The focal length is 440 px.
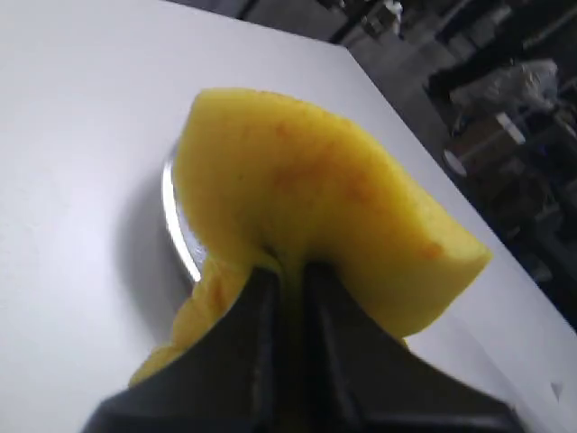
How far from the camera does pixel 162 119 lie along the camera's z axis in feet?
1.326

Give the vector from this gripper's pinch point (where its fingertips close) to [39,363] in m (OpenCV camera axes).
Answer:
(-0.127, 0.053, 0.107)

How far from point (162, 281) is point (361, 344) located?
0.248 m

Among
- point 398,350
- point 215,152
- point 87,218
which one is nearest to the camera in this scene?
point 398,350

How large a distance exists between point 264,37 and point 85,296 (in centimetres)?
50.6

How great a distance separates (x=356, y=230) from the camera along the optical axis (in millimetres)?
108

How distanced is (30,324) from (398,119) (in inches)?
28.44

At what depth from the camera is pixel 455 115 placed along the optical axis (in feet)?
9.473

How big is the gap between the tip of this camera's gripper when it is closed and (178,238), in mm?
193

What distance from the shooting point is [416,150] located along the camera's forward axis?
80.1cm

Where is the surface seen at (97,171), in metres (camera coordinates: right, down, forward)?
(-0.137, -0.018, 0.323)

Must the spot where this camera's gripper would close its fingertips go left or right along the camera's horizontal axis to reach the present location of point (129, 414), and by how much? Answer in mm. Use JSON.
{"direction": "left", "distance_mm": 20}

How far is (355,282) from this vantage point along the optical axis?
110 mm

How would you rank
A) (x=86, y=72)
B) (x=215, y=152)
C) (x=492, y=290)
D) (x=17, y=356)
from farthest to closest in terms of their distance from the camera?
(x=492, y=290)
(x=86, y=72)
(x=17, y=356)
(x=215, y=152)

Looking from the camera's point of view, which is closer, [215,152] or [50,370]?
[215,152]

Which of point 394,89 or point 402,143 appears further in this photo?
point 394,89

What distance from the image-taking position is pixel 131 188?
334mm

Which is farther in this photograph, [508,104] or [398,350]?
[508,104]

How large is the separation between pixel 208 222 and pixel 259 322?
39 millimetres

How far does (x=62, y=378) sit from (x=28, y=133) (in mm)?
168

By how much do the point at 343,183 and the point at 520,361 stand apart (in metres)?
0.585

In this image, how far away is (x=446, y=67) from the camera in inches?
114.40

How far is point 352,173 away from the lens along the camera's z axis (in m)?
0.107

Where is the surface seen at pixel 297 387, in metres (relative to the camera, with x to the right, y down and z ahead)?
(0.002, 0.044, 0.102)

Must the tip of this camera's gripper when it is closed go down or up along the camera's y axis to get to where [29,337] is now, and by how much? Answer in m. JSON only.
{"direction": "down", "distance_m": 0.041}

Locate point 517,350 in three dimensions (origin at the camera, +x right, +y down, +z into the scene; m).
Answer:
(0.300, 0.201, 0.585)

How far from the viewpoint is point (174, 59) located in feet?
1.562
